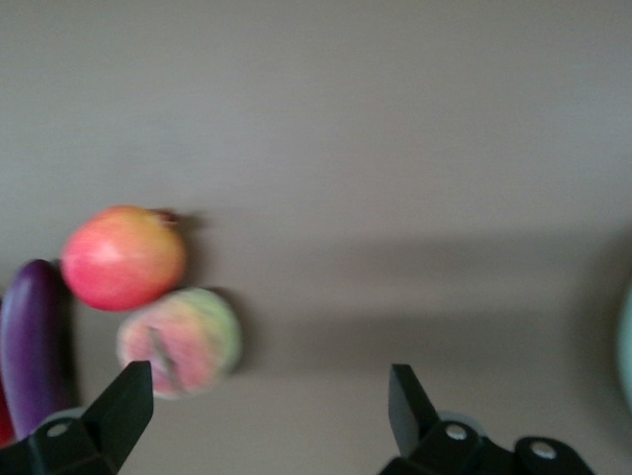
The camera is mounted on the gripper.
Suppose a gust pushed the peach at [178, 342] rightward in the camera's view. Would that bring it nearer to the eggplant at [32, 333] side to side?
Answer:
no
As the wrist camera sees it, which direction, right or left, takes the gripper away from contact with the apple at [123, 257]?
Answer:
right
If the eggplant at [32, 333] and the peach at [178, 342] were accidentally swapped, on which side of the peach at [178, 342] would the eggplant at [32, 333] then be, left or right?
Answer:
right
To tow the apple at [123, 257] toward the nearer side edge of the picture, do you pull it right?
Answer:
no
